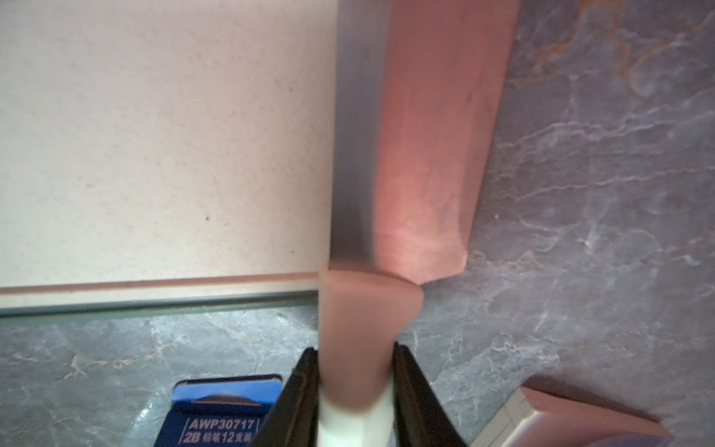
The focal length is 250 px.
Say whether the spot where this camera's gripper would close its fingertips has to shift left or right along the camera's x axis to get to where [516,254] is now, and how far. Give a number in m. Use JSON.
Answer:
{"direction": "right", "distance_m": 0.067}

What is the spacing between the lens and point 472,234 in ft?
0.323

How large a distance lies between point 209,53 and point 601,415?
246mm

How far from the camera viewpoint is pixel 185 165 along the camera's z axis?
0.232 feet

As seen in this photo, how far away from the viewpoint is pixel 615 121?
0.291 ft

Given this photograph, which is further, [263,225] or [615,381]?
[615,381]

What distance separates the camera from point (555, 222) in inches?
3.97

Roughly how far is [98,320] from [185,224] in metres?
0.057

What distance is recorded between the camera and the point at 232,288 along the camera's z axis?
8.5 centimetres

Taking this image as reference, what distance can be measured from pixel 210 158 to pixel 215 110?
1.2cm

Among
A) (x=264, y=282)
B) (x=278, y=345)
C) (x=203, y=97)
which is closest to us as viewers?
(x=203, y=97)

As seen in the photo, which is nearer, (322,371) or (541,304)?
(322,371)

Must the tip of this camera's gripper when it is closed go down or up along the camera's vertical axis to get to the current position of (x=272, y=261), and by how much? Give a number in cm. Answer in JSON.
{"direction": "up", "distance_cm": 3.8}

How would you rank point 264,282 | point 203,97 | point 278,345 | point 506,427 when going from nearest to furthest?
point 203,97 → point 264,282 → point 278,345 → point 506,427

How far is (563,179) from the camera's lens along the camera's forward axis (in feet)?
0.310

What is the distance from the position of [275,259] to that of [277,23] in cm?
6.3

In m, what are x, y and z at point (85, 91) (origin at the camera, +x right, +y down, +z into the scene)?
(-0.067, -0.030, 0.063)

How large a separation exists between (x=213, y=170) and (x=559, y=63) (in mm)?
112

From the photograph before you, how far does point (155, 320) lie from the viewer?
0.314ft

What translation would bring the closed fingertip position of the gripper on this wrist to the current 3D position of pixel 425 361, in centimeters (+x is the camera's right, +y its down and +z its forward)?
(3.4, 1.3, 2.5)

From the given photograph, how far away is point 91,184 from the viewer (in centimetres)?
7.0

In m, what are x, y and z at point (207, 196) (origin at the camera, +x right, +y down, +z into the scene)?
(-0.043, -0.006, 0.074)

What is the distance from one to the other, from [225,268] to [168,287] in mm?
18

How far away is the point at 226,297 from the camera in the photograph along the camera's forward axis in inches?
3.42

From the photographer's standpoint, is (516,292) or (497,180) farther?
(516,292)

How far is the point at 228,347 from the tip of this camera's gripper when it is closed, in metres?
0.053

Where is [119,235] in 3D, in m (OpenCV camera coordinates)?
(-0.070, 0.004, 0.075)
